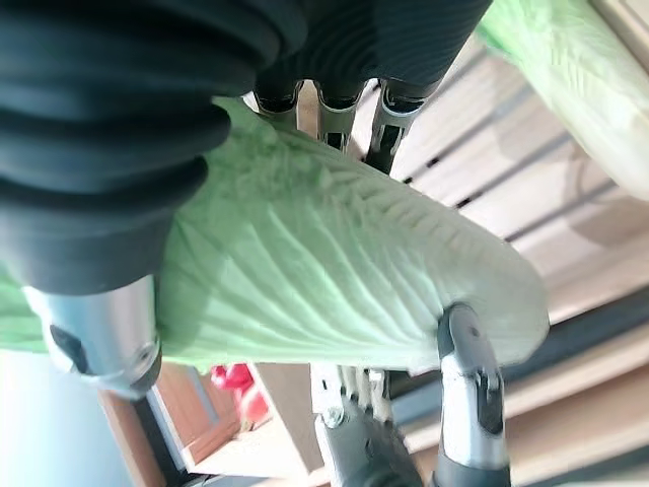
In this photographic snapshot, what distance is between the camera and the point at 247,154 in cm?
8.9

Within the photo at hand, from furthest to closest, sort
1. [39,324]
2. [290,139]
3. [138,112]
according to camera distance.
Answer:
[290,139] → [39,324] → [138,112]

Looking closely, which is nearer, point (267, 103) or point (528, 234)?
point (267, 103)

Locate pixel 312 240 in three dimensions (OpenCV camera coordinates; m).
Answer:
(0.001, -0.005, 0.095)

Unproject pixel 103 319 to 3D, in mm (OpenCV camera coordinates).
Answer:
(-43, 13, 68)

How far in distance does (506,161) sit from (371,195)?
1.414 ft

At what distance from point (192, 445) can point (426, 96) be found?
2.231 feet

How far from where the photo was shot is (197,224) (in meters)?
0.083

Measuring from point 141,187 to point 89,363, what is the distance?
42 mm

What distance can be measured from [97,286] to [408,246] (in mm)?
93

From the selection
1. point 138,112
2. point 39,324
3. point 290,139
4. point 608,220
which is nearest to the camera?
point 138,112

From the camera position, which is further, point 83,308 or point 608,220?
point 608,220

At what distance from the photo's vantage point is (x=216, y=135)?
0.064m

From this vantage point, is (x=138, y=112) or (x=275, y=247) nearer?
(x=138, y=112)

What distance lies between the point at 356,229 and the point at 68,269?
74 mm

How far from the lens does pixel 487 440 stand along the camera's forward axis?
123 mm

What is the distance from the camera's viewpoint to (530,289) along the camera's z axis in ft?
0.523

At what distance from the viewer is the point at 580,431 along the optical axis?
286mm

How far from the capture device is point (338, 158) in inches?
4.45

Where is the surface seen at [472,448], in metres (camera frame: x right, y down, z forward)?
(0.062, 0.073, 0.124)

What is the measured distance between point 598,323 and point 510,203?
194 millimetres

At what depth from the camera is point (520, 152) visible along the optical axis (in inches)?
17.16

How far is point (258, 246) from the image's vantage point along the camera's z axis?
89 mm
